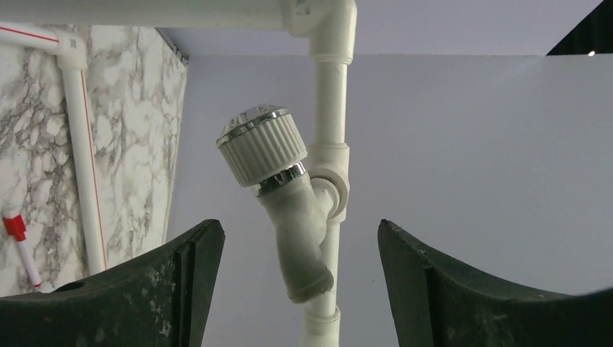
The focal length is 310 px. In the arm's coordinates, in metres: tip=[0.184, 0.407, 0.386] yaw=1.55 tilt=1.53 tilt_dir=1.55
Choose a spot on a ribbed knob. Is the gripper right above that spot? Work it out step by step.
Ribbed knob: at (260, 144)
Going straight down, the gripper lands at: (297, 215)
Offset right in the picture ≈ 0.017 m (as if seen from straight overhead; perspective puts the point's pixel left of the landing spot)
Offset up in the picture ≈ 0.030 m
Picture right, in the arm's axes = (cos(yaw), sin(yaw)) = (cos(1.55), sin(1.55)) = (0.021, 1.000)
Picture up, in the arm's axes = (-sin(yaw), cos(yaw)) = (-1.000, 0.021)
Move = offset right × picture right + offset up × picture up = 0.017 × (0.021, 1.000) + 0.030 × (-1.000, 0.021) = (-0.030, 0.018) m
Goal = tip + move = (0.184, 0.407) + (-0.030, 0.018) = (0.154, 0.425) m
Length of the move = √((-0.030)² + 0.018²) = 0.035 m
Lined up (within 0.02 m)? 0.035 ≥ 0.02, so no
